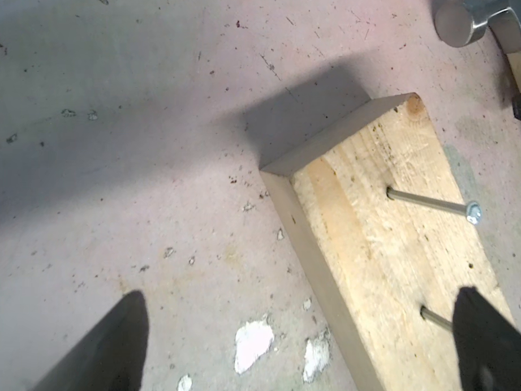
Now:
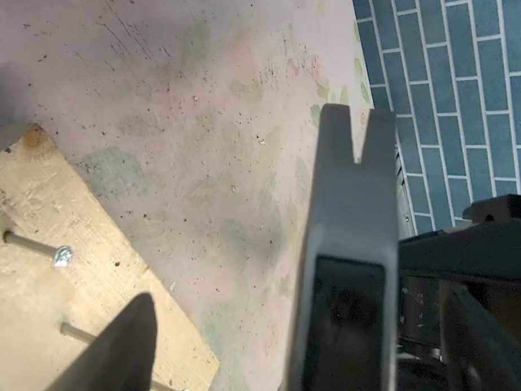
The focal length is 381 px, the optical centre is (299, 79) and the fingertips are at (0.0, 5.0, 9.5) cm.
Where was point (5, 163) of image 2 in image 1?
[393, 121]
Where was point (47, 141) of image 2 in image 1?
[423, 111]
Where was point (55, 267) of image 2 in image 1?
[420, 241]
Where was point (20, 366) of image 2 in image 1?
[387, 330]
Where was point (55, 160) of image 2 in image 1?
[428, 132]
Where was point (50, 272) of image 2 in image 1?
[416, 244]
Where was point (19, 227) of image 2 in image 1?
[397, 187]
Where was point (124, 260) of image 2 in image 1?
[477, 264]
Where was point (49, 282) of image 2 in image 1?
[415, 254]
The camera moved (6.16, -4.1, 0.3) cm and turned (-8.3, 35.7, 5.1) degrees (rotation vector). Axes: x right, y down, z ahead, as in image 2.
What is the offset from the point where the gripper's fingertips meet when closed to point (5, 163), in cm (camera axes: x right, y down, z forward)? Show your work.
Same point in image 1: (393, 121)
Lens distortion: small
Without the rotation = (393, 121) rotated by (8.3, -35.7, -5.1) degrees = (147, 67)
Shift in x = 147 - 5 = 142 px
Pixels from centre = 147 - 299 = -152 px
Depth = (focal length × move right - pixels from centre × move ahead) / shift = (381 × 6.16 - (-152) × 0.3) / 142 = (2346.96 - (-45.6)) / 142 = 2392.56 / 142 = 16.8 cm
Right of the camera ≈ -12.9 cm
Down from the camera ≈ 3.4 cm
From the fingertips = (right, down, depth) - fingertips = (-12.9, 3.4, 16.8) - (0.0, 5.0, 9.5) = (-12.9, -1.6, 7.3) cm
If I closed now, would that point be between the fingertips? no
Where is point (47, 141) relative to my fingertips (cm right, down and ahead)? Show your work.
Same point in image 1: (423, 111)
Lens distortion: small
Without the rotation = (423, 111) rotated by (8.3, -35.7, -5.1) degrees = (177, 54)
Shift in x = 177 - 47 = 130 px
Pixels from centre = 177 - 299 = -122 px
Depth = (focal length × move right - pixels from centre × move ahead) / shift = (381 × 6.16 - (-122) × 0.3) / 130 = (2346.96 - (-36.6)) / 130 = 2383.56 / 130 = 18.3 cm
Right of the camera ≈ -12.1 cm
Down from the camera ≈ 2.8 cm
From the fingertips = (right, down, depth) - fingertips = (-12.1, 2.8, 18.3) - (0.0, 5.0, 9.5) = (-12.1, -2.2, 8.8) cm
If I closed now, would that point be between the fingertips? no
